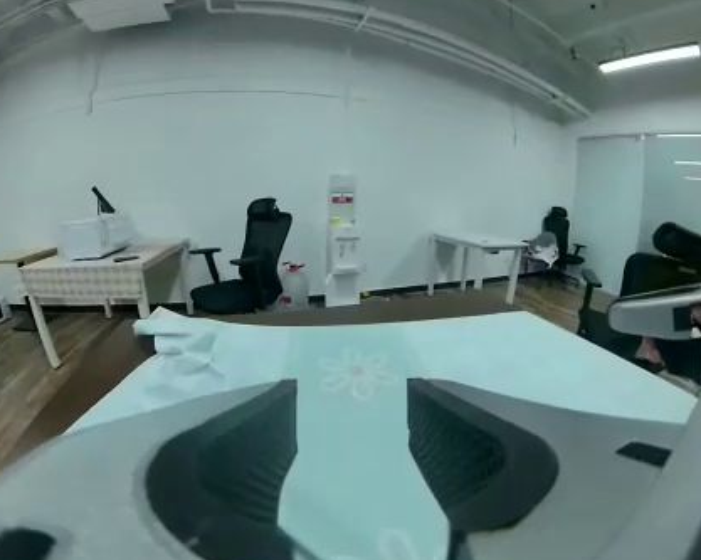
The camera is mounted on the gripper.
which nearer the surface at <469, 126> or the surface at <214, 224>: The surface at <214, 224>.
farther from camera (the surface at <342, 283> vs the surface at <563, 251>): The surface at <563, 251>.
the surface at <505, 64> distance from viewpoint: 1.9 m.
